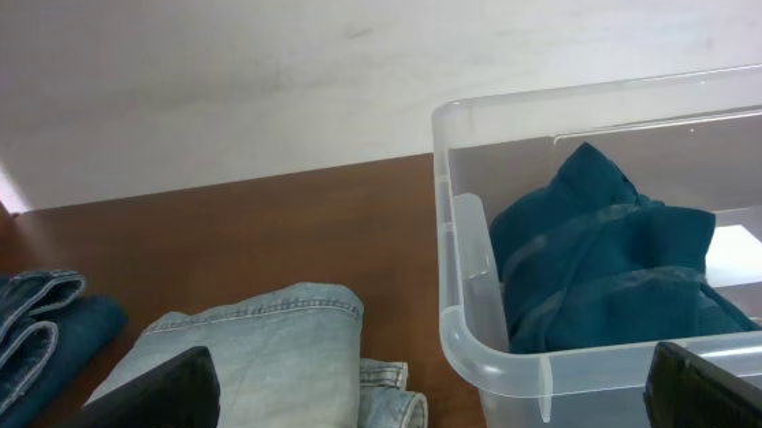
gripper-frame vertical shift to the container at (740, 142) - Down: 40 mm
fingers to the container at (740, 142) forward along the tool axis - 293 mm
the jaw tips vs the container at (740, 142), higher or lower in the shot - Lower
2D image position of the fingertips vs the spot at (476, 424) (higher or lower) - Higher
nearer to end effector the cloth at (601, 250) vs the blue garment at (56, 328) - The cloth
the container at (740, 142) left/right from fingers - Right: 259 mm
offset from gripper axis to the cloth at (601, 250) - Right: 103 mm, then down: 71 mm
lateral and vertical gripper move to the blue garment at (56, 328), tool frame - Left: 259 mm, then down: 132 mm
